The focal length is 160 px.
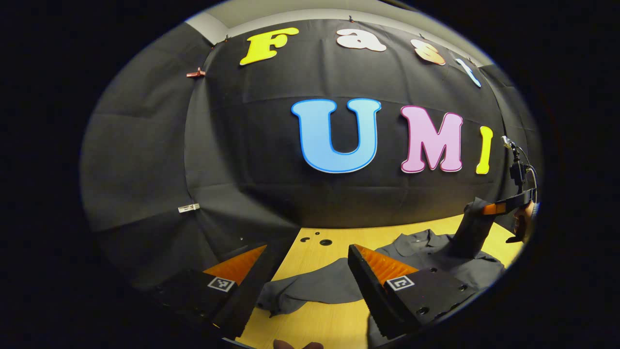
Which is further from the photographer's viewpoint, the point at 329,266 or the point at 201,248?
the point at 201,248

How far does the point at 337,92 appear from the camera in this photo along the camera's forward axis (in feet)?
1.63

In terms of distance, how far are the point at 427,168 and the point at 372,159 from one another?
0.27m

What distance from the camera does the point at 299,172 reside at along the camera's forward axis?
0.61 m

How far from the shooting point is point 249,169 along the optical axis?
63.8 centimetres

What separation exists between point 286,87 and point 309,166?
1.219ft

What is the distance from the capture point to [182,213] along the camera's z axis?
45.9 centimetres

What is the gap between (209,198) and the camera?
578 mm

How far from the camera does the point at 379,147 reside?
0.54 meters

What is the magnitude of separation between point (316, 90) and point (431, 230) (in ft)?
2.79

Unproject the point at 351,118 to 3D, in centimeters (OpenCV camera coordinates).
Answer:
(15.7, -24.8, 52.1)

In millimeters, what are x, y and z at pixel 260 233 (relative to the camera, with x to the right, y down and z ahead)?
(-239, 314, 689)

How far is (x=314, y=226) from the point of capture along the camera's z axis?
2.482ft

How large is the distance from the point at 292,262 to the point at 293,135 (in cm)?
54.0

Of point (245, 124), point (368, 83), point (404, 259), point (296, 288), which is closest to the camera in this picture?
point (296, 288)

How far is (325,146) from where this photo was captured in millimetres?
558

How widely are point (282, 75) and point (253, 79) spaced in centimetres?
12.8

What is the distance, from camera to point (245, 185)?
2.176ft

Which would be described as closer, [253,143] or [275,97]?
[275,97]

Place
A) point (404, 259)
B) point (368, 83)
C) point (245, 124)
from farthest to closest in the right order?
point (245, 124) → point (368, 83) → point (404, 259)

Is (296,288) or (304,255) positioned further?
(304,255)

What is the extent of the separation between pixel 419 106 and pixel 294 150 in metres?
0.58

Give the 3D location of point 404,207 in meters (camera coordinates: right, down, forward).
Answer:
(0.448, 0.161, 0.615)
